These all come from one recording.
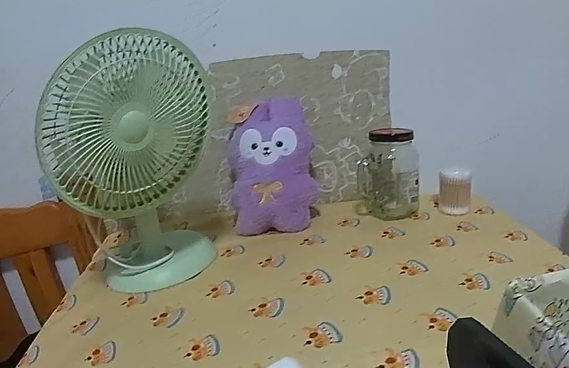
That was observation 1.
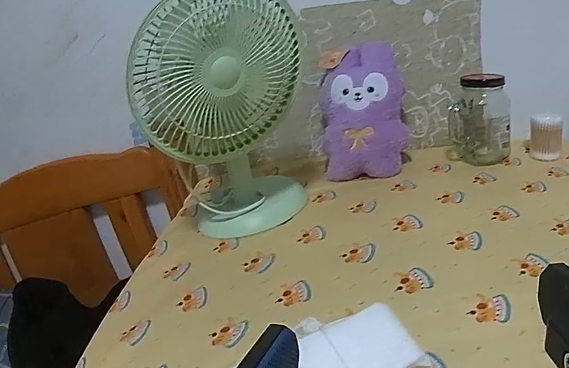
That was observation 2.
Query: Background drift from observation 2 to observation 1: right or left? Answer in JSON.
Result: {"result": "left"}
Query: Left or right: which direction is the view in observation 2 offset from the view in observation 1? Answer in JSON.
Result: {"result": "left"}
